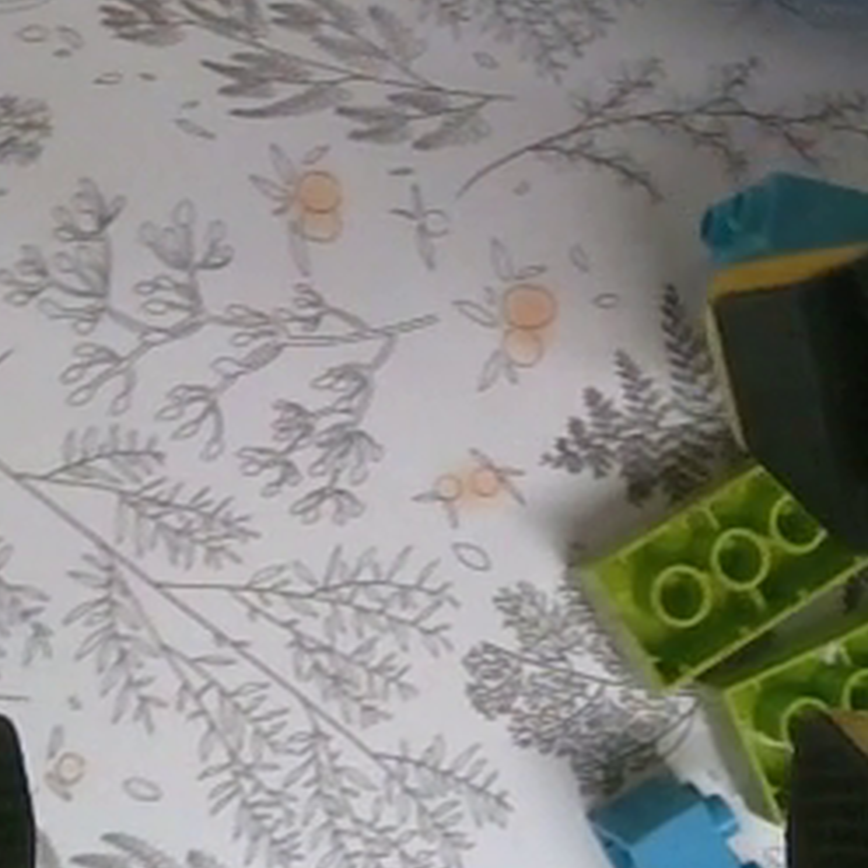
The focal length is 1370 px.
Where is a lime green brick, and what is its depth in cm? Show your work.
Position in the image: (733, 565)
Edge pixels: (688, 509), (762, 632)
Span in pixels = sqrt((762 - 688)**2 + (632 - 509)**2) = 144 px
Actual span ~ 3.1 cm
Depth = focal length * actual span / span in pixels = 1370 * 3.1 / 144 = 29.5 cm
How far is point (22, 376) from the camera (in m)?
0.31
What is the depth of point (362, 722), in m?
0.31
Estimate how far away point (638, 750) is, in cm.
31.5
